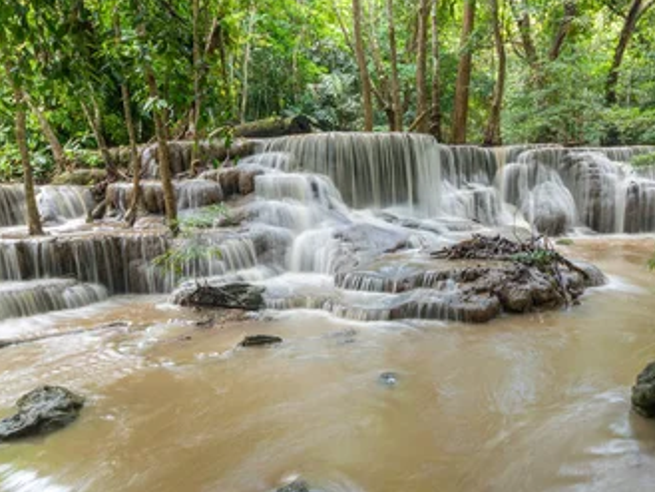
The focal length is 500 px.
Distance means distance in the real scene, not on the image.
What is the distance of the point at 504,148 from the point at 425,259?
249 inches

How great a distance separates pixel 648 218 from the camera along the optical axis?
10504mm

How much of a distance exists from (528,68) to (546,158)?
14.9ft

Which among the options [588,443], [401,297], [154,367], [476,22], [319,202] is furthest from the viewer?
[476,22]

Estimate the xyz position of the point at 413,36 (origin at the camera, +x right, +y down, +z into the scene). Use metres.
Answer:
(2.97, -7.02, 17.27)

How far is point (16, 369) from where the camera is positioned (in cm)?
437

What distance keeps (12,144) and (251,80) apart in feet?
21.9

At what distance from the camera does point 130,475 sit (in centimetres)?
258

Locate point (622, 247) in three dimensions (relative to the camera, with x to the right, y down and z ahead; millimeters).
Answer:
(5376, 47, 8824)

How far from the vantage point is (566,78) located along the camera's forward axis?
12.6 meters

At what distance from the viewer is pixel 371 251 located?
7869 mm

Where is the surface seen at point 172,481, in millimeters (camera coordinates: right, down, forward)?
(-758, 1167, 2496)

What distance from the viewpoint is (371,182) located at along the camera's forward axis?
11.3 metres

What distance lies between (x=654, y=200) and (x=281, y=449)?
1076 centimetres

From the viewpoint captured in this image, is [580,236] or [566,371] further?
[580,236]

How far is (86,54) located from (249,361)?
2.57m

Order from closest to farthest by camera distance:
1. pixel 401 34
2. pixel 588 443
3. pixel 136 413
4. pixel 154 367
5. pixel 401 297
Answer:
pixel 588 443 < pixel 136 413 < pixel 154 367 < pixel 401 297 < pixel 401 34

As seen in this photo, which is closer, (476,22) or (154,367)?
(154,367)

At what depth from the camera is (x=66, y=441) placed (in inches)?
117

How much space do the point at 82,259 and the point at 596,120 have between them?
40.3 ft

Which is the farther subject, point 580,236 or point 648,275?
point 580,236

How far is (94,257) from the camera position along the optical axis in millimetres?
7120

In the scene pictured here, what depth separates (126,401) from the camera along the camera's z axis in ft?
11.6
